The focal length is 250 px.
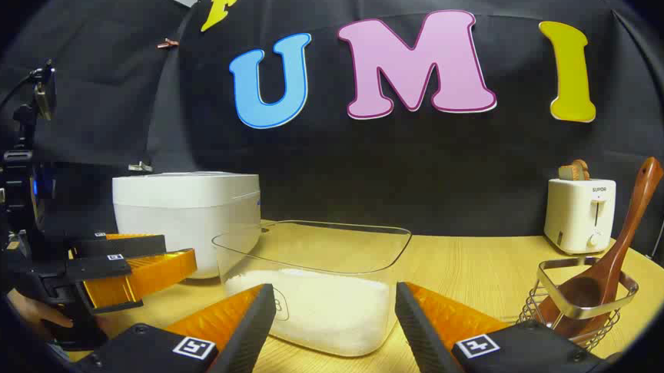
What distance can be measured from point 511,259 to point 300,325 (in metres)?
0.42

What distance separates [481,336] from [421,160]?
0.52 metres

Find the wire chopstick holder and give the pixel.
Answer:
(574,311)

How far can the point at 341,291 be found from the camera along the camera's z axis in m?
0.16

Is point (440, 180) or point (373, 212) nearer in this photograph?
point (440, 180)

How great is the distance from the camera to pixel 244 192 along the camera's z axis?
1.350ft

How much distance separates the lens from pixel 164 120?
86.5 cm

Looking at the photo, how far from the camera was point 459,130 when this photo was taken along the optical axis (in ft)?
1.60

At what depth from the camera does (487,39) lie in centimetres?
38.8

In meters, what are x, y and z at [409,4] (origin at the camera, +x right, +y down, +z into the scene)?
(0.199, -0.526, 0.445)

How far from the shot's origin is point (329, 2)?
0.53m

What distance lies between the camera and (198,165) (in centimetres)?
83.5

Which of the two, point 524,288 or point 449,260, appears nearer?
point 524,288

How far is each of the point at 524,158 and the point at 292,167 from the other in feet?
1.99

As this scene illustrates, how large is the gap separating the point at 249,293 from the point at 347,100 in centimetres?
55.1

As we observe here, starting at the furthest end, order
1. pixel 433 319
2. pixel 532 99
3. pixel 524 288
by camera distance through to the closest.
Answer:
pixel 532 99 → pixel 524 288 → pixel 433 319

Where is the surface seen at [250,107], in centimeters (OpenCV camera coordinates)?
(-24.3, -27.0, 67.7)

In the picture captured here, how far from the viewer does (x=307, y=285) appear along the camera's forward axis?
165 millimetres
